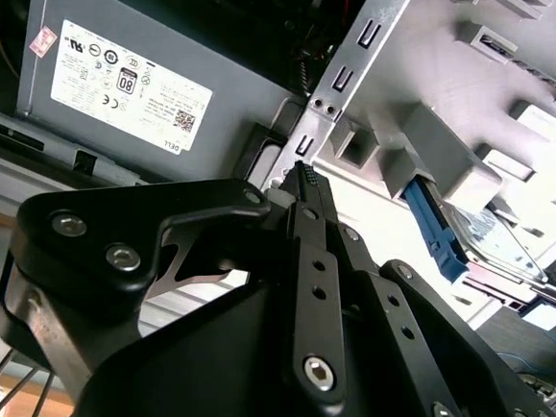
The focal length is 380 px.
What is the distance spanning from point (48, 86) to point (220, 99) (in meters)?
0.090

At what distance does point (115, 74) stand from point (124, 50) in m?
0.013

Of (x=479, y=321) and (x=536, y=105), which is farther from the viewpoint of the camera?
(x=479, y=321)

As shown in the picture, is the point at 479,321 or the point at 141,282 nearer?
the point at 141,282

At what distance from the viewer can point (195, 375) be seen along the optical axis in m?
0.062

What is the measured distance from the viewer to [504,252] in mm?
283

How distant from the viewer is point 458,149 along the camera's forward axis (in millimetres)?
250

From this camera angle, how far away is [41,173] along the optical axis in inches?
8.20

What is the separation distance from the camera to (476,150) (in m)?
0.359

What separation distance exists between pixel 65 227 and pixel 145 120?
0.469 ft

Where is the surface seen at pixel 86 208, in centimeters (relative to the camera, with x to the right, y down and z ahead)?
(-4.1, 0.0, 8.1)

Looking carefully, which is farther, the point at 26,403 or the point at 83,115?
the point at 26,403

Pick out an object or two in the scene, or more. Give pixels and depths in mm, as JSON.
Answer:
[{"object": "disk", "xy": [495, 241], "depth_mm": 294}]

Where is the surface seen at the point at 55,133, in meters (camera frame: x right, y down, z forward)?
(-0.123, -0.042, 0.209)

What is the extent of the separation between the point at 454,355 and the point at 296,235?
0.050 m

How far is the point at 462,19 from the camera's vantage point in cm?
30.3

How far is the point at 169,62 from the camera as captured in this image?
0.189 metres

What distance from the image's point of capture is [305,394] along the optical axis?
0.058 m
